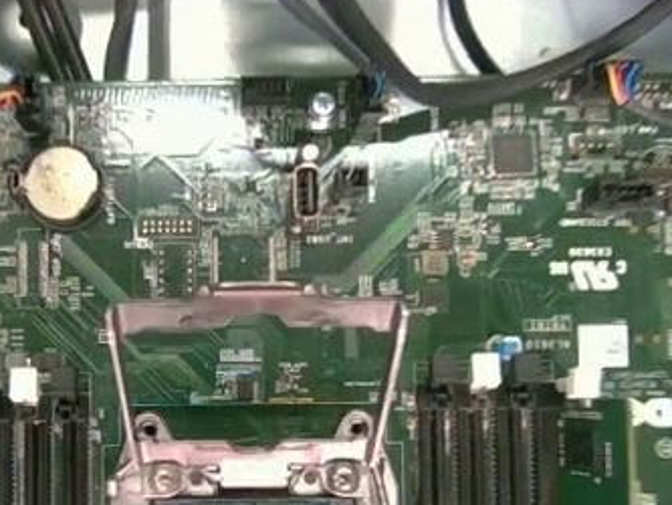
Question: Check: the point at (519, 112) nearer than 0.6m to camera?
Answer: Yes.

Question: I want to know how far the point at (3, 81) is from the camera.
Answer: Looks like 0.234m.

Question: how far apart the point at (55, 231) and the cpu cover located at (255, 318)
Answer: Just about 0.059m.

